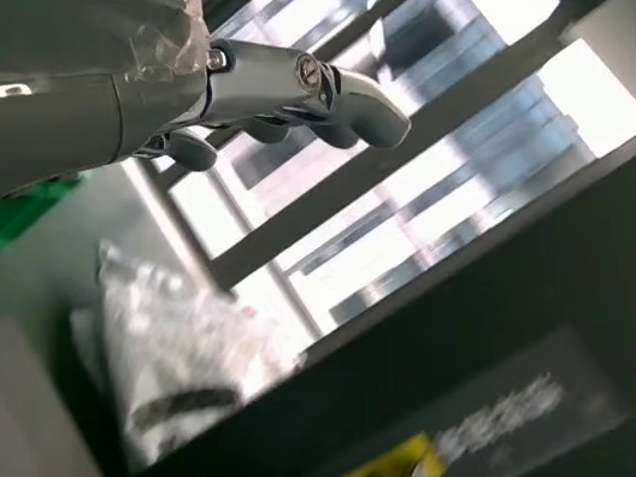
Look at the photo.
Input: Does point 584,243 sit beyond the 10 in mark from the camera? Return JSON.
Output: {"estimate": false}
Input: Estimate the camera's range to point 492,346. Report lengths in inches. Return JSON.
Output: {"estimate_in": 8.4}
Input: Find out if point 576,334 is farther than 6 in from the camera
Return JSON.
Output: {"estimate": true}
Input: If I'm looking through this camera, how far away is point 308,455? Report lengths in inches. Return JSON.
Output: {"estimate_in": 8.8}
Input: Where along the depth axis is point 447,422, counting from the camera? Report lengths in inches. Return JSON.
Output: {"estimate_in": 8.4}
